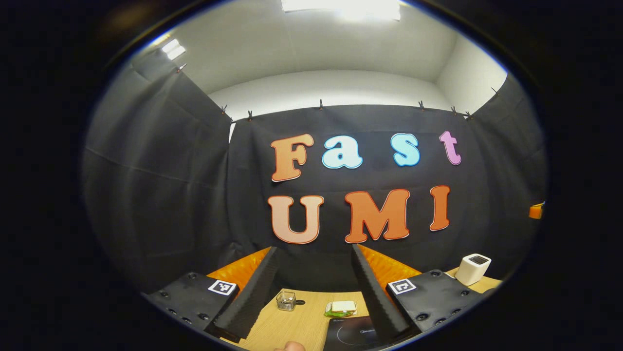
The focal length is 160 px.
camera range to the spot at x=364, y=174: 82.4 cm
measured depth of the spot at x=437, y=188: 69.6 cm
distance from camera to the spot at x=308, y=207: 82.8 cm
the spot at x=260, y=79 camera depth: 191.2 cm
